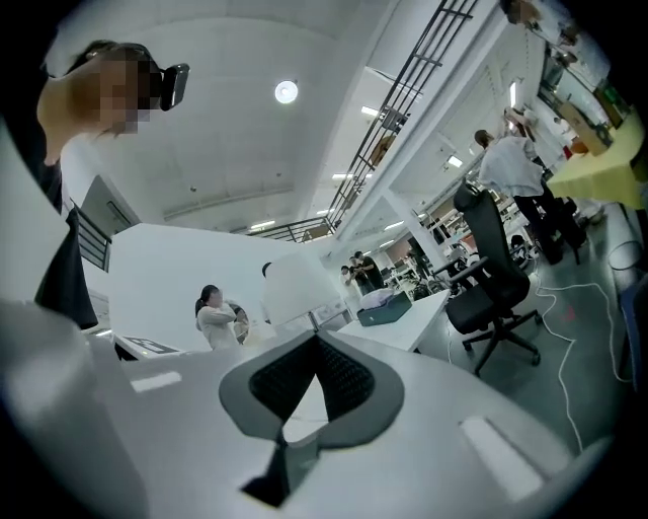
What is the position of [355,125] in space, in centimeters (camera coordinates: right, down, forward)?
(123.0, -452.8, 428.5)

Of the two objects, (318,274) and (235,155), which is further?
(235,155)

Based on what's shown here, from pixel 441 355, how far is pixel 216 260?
10.156 ft

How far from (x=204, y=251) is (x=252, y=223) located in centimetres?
548.2

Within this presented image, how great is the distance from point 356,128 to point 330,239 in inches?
162.37

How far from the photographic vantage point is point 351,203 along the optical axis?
4.564m

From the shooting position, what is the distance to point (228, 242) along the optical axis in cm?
239.7

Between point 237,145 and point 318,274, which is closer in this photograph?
point 318,274

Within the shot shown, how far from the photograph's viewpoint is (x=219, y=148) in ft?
11.567

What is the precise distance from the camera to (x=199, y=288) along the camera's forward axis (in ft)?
6.232

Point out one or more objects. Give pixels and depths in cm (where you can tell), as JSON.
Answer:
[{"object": "black office chair", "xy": [495, 284]}, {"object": "shade", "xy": [295, 288], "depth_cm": 36.5}]

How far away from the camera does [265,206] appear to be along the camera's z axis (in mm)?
6598

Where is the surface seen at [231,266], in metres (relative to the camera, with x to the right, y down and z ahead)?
(-1.402, 0.155, 2.225)

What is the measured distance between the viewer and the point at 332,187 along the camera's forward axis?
6.846 metres

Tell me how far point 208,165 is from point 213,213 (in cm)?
213.3

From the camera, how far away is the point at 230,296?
2007 mm

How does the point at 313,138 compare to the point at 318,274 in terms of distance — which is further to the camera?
the point at 313,138

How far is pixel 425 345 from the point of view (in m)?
1.311
